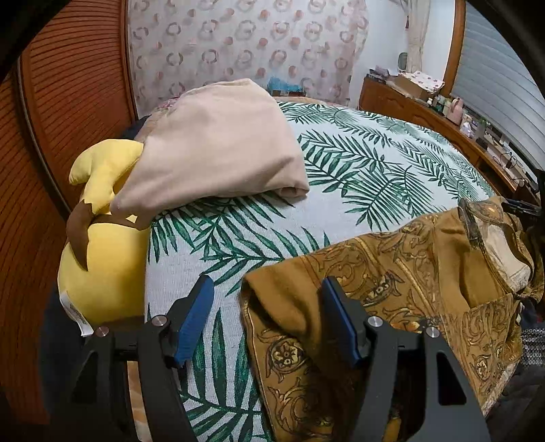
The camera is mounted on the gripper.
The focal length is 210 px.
**Question:** What's the z-distance of the pillow at (218, 146) from the camera (m)?
**Answer:** 0.164 meters

**Question:** the depth at pixel (252, 116) (m)?
**Answer:** 0.194 meters

**Question:** The pillow at (218, 146) is how far from pixel (252, 116) (m)?
**Answer:** 0.061 meters

**Question:** From this vantage point, how far off is pixel (398, 105) (m)?
**Answer:** 1.348 meters

**Question:** I need to know: is pixel (291, 54) nearer the camera than pixel (203, 221) is?
**Answer:** no

**Question:** What is the distance between pixel (427, 123) and pixel (307, 116), measured point to point (m)?
**Answer:** 1.559 meters

**Question:** the depth at pixel (427, 123) (m)?
**Answer:** 1.101 meters

